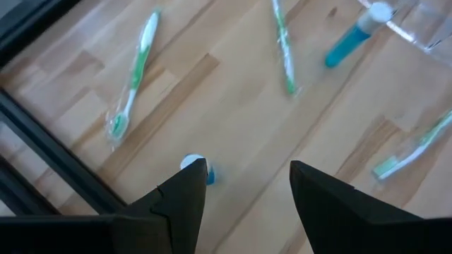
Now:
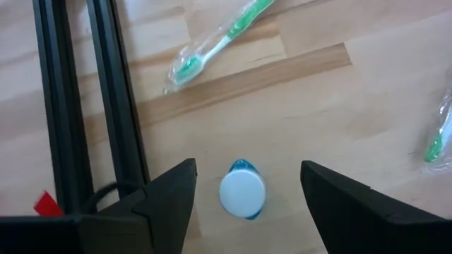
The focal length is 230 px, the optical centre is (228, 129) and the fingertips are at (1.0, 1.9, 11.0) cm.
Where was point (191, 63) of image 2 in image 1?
[118, 120]
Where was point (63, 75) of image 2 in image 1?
[19, 186]
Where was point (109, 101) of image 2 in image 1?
[75, 182]
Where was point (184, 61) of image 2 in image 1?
[113, 121]
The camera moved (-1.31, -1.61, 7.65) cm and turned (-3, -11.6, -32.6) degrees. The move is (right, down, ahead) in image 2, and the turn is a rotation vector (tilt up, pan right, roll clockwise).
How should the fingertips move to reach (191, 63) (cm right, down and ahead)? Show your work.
In image 1: (118, 120)
Lens distortion: small
Without the rotation = (118, 120) rotated by (3, 11.6, 32.6) degrees = (191, 67)
Parallax in y = 67 − 63 = 4 px, too small to triangulate
Estimated depth ≈ 19.9 cm
Right of the camera = (x − centre x) × depth / focal length = (191 − 228) × 19.9 / 230 = -3.2 cm
Down from the camera = (y − centre y) × depth / focal length = (63 − 129) × 19.9 / 230 = -5.7 cm
Offset = (right, down, depth) − fingertips = (-3.2, -5.7, 19.9) − (1.0, 1.9, 11.0) = (-4.2, -7.6, 8.9) cm
Between the fingers? no
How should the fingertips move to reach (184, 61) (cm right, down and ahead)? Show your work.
In image 1: (113, 121)
Lens distortion: small
Without the rotation = (113, 121) rotated by (3, 11.6, 32.6) degrees = (187, 66)
Parallax in y = 66 − 61 = 5 px, too small to triangulate
Estimated depth ≈ 20.6 cm
Right of the camera = (x − centre x) × depth / focal length = (184 − 228) × 20.6 / 230 = -3.9 cm
Down from the camera = (y − centre y) × depth / focal length = (61 − 129) × 20.6 / 230 = -6.1 cm
Offset = (right, down, depth) − fingertips = (-3.9, -6.1, 20.6) − (1.0, 1.9, 11.0) = (-4.9, -8.0, 9.6) cm
Between the fingers? no
